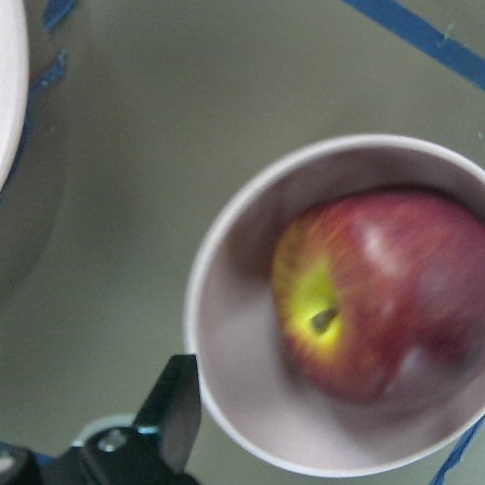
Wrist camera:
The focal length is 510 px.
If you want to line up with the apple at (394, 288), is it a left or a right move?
Right, that's it.
